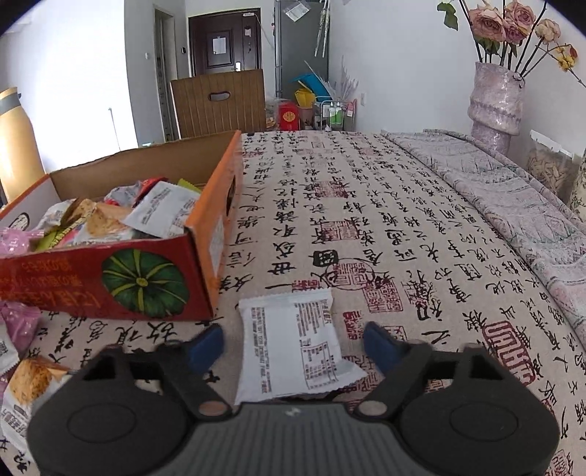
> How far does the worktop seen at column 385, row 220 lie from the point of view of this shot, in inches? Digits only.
10.6
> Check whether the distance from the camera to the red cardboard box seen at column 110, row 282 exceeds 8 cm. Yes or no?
Yes.
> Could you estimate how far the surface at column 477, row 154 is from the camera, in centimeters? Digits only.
43.9
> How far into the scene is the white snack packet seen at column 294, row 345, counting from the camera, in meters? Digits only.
0.148
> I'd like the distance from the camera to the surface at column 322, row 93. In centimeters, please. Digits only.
216.3
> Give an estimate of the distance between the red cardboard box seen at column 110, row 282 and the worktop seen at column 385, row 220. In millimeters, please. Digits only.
251
